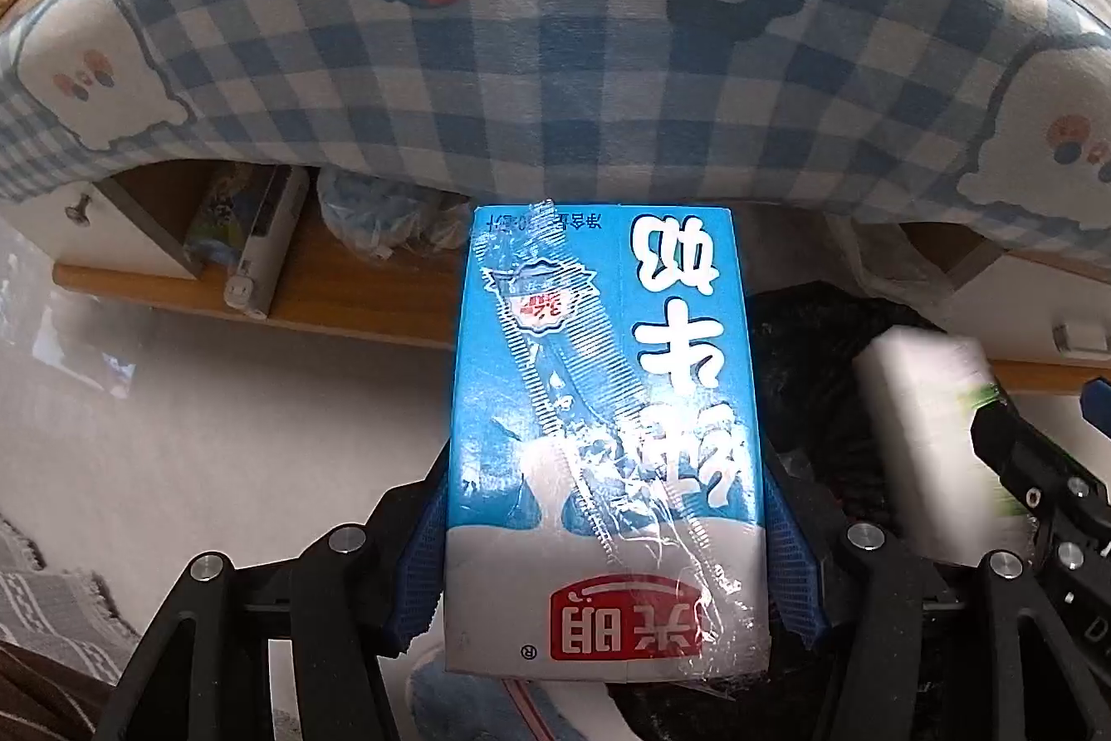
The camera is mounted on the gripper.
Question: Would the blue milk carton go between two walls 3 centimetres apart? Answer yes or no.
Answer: no

